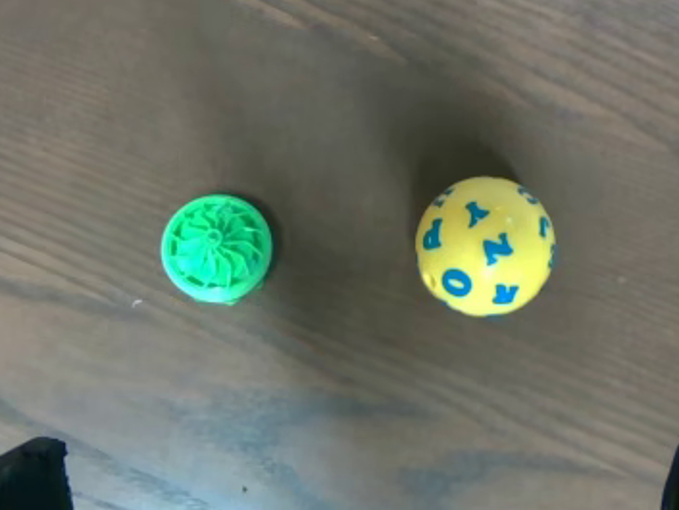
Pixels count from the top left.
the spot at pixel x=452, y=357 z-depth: 31.7cm
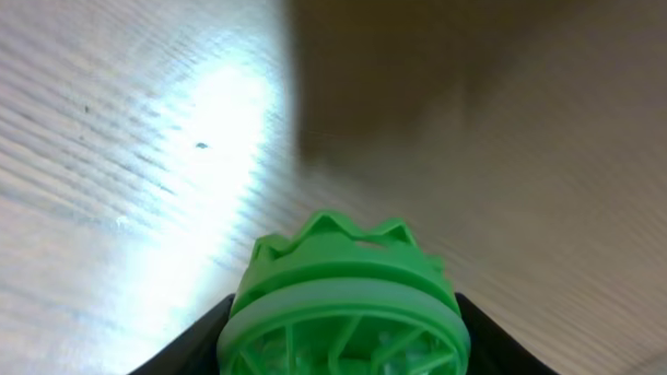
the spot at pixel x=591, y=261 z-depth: 16.7cm
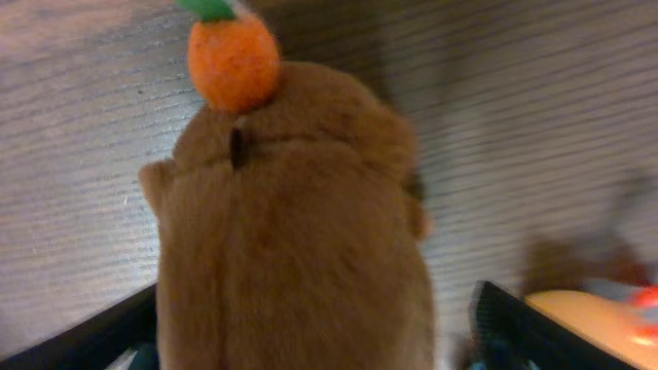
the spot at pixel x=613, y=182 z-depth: 13.4cm
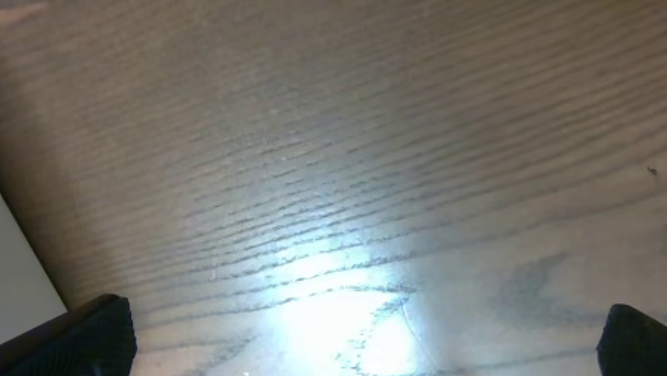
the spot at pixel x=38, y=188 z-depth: 24.5cm
